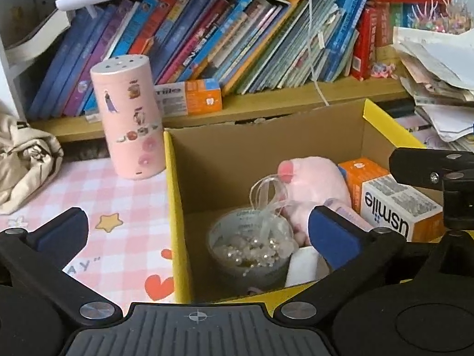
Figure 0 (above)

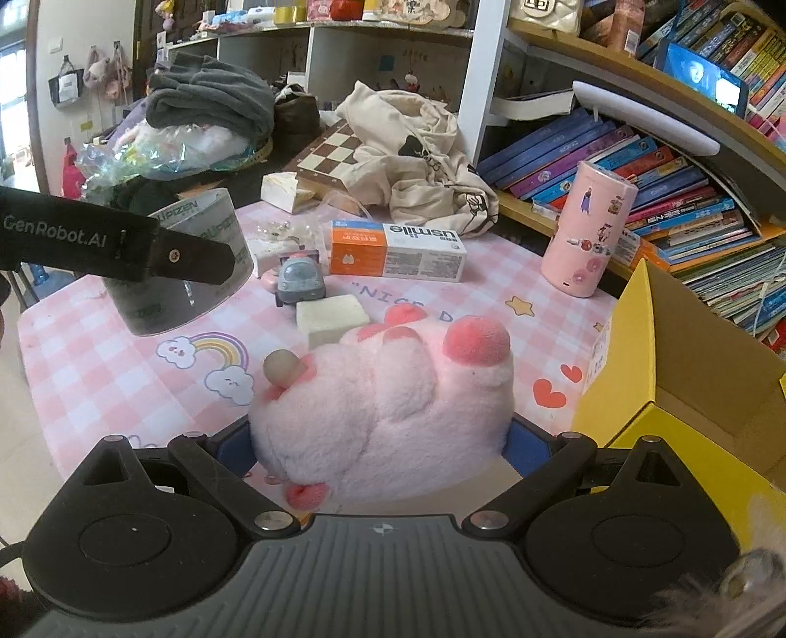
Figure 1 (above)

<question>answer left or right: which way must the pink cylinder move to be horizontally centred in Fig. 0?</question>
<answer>Right.</answer>
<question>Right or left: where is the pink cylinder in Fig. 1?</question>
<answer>Right.</answer>
